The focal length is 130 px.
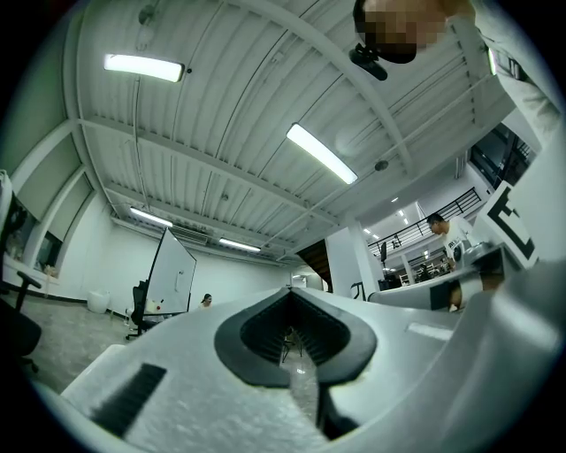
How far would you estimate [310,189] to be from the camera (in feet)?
7.906

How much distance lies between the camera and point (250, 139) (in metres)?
1.590

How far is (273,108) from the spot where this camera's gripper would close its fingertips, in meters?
1.846

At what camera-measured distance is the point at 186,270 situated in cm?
166.7

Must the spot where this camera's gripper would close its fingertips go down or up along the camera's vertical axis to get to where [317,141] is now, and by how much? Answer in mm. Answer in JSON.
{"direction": "up", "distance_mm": 977}

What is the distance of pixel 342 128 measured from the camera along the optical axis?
4.823 feet

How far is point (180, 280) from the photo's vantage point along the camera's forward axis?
4.863 feet

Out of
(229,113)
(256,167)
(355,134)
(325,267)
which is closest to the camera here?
(229,113)

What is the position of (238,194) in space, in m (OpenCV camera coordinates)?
(-0.936, -0.581, 2.447)

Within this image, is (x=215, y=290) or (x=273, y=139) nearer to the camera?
(x=273, y=139)

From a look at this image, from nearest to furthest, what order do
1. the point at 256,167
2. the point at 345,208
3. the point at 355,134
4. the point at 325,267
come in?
the point at 355,134
the point at 256,167
the point at 345,208
the point at 325,267

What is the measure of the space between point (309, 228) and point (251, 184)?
209.4 cm

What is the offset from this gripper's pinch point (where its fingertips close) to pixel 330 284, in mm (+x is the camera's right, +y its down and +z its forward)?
(1627, 2227, 4582)

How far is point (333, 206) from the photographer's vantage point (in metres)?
2.843

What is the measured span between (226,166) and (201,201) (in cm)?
122.4

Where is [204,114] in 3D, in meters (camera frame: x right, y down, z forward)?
(-1.029, -1.375, 1.230)

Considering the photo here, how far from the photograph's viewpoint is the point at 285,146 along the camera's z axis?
5.604 ft

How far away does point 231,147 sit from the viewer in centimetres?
165.8

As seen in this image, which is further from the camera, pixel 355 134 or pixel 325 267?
pixel 325 267

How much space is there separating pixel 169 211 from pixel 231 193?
5.397 feet

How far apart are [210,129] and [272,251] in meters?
3.943

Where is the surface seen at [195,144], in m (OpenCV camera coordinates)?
(-1.320, -1.156, 1.544)

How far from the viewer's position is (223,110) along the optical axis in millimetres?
1229

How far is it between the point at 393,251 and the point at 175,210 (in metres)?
9.446

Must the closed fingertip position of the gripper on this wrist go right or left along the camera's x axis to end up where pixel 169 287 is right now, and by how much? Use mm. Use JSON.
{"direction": "left", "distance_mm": 1370}

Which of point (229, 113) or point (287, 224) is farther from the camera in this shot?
point (287, 224)

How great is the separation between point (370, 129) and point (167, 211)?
4120mm
